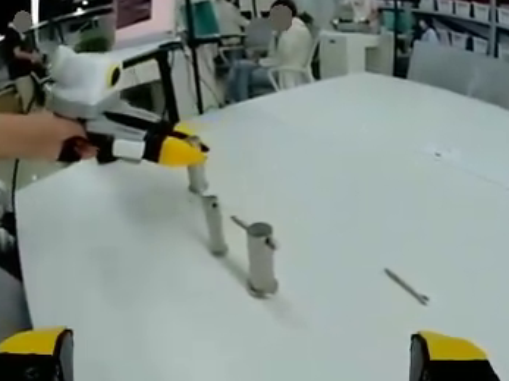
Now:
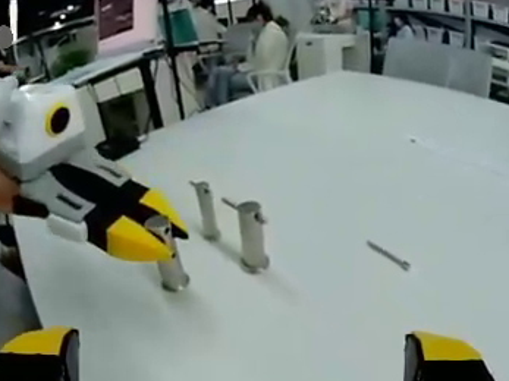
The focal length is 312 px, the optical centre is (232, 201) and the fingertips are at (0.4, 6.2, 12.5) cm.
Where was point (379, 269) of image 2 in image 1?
[394, 300]
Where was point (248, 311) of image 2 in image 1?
[252, 340]
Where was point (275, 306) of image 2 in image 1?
[282, 334]
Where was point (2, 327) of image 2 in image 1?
out of view
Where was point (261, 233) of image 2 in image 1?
[271, 258]
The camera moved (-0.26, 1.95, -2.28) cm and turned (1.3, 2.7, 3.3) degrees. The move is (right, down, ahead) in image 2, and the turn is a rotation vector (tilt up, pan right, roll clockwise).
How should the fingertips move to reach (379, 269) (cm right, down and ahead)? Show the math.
Same point in image 1: (394, 300)
Lens distortion: too large to triangulate
Estimated depth ≈ 25.5 cm
Right of the camera ≈ 13.3 cm
Down from the camera ≈ 6.1 cm
From the fingertips = (right, down, depth) - fingertips = (13.3, 6.1, 25.5) - (0.4, 6.2, 12.5) = (12.9, -0.1, 13.0) cm
Between the fingers? no
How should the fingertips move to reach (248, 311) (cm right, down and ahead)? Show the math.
Same point in image 1: (252, 340)
Lens distortion: too large to triangulate
Estimated depth ≈ 24.0 cm
Right of the camera ≈ 1.3 cm
Down from the camera ≈ 8.8 cm
From the fingertips = (right, down, depth) - fingertips = (1.3, 8.8, 24.0) - (0.4, 6.2, 12.5) = (0.9, 2.6, 11.5) cm
Between the fingers? no
